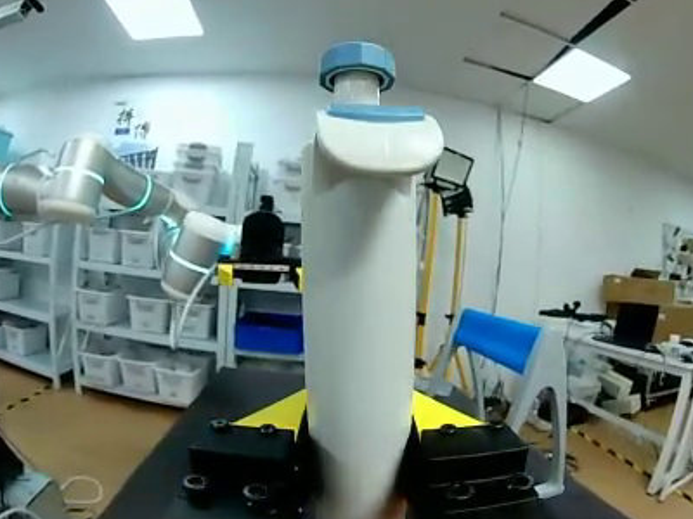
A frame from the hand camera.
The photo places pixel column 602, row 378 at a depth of 2.46 metres.
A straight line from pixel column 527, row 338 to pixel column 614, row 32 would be 2.28 metres long.
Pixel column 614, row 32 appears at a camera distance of 1.45 metres.
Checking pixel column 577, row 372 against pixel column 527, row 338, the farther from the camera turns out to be pixel column 577, row 372.
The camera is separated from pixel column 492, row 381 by 2.82 metres.
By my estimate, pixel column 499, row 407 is 2.65 metres from the camera.
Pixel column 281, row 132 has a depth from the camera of 2.72 metres.
